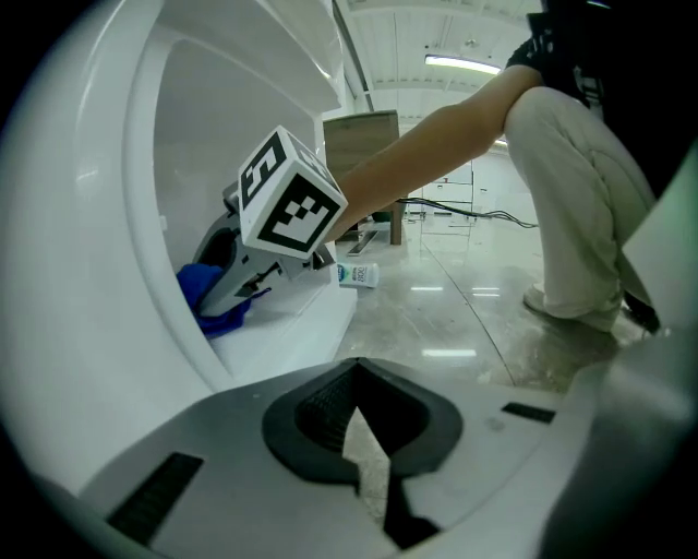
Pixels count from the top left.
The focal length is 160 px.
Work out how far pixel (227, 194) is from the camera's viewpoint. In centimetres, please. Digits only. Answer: 12.0
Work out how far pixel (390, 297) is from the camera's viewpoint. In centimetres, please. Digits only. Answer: 40.2
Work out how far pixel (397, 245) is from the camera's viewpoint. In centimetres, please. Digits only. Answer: 91.2
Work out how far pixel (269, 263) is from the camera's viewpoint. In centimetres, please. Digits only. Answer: 13.2
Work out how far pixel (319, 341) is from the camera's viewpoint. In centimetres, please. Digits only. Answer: 21.9
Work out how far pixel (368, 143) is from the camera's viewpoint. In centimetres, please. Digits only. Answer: 73.8
